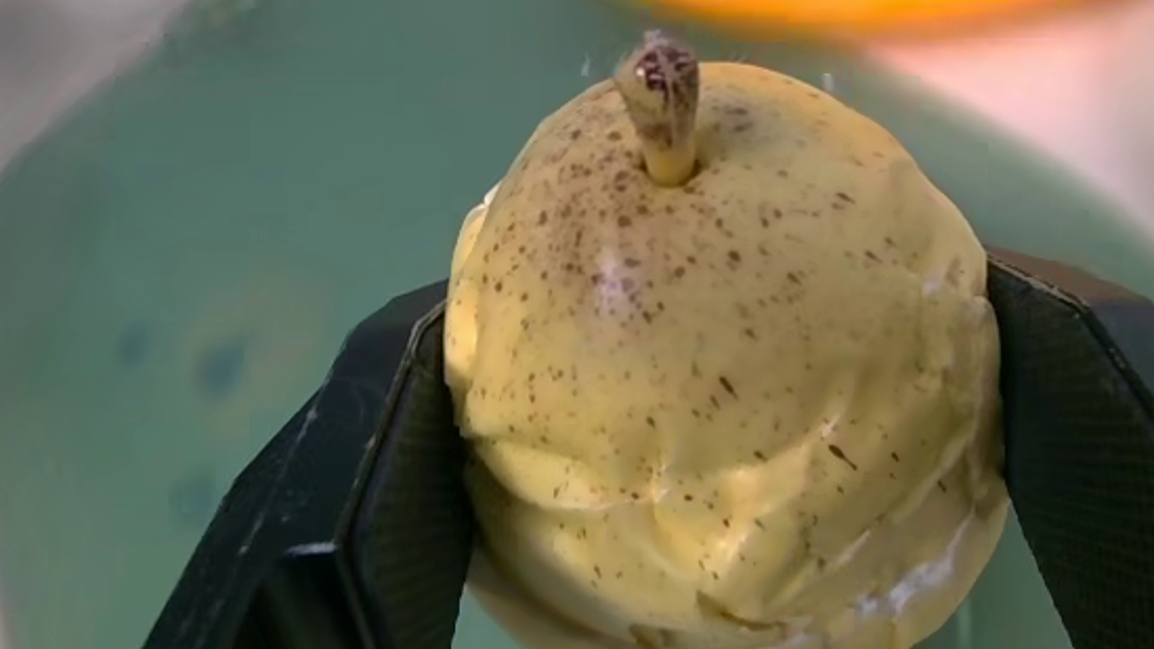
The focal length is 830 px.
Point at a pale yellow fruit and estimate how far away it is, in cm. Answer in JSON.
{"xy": [724, 379], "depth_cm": 6.6}
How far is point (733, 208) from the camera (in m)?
0.07
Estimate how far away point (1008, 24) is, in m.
0.20
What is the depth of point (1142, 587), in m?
0.06
